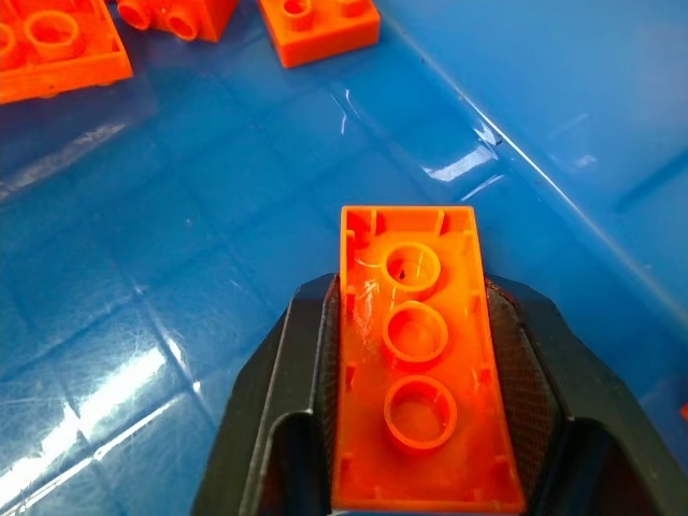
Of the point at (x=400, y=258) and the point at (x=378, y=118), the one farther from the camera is the point at (x=378, y=118).
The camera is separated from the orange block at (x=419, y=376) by 8.0 cm.
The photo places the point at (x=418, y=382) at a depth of 7.9 cm.
